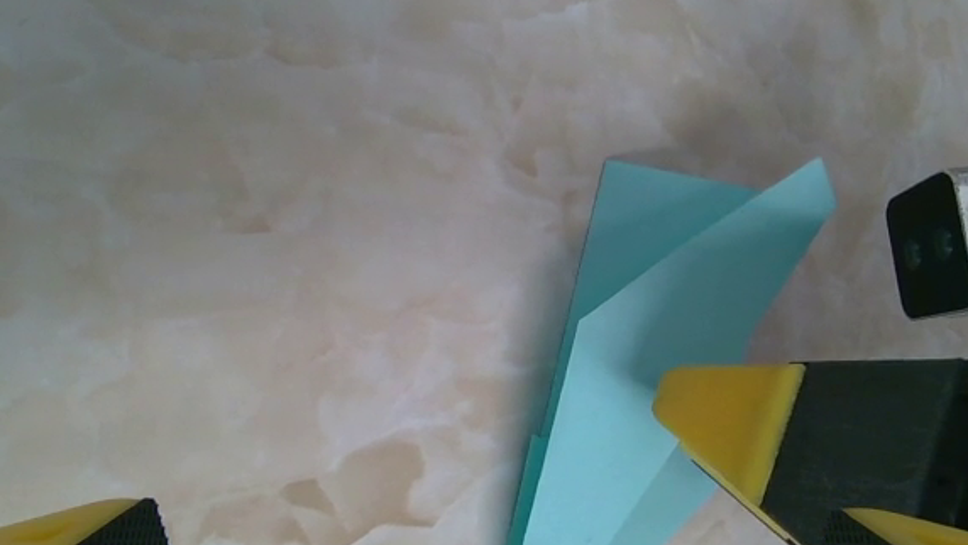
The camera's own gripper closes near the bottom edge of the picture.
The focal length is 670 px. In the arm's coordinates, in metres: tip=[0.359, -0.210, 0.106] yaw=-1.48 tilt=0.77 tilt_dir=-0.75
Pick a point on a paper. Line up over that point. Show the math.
Paper: at (687, 259)
Spot straight below the gripper: (280, 438)
Gap right in the picture ≈ 0.123 m
Gap up in the picture ≈ 0.050 m
Picture right, in the arm's axes = (cos(yaw), sin(yaw)) = (cos(-1.48), sin(-1.48)) = (0.091, -0.996)
Picture up, in the arm's axes = (-sin(yaw), cos(yaw)) = (0.996, 0.091)
Move = gap right × picture right + gap up × picture up = 0.123 × (0.091, -0.996) + 0.050 × (0.996, 0.091) = (0.061, -0.118) m
Target = tip + move = (0.359, -0.210) + (0.061, -0.118) = (0.420, -0.328) m
Length of the move = √(0.061² + (-0.118)²) = 0.133 m
Lined up before moving (within 0.02 m)? 0.133 ≥ 0.02, so no
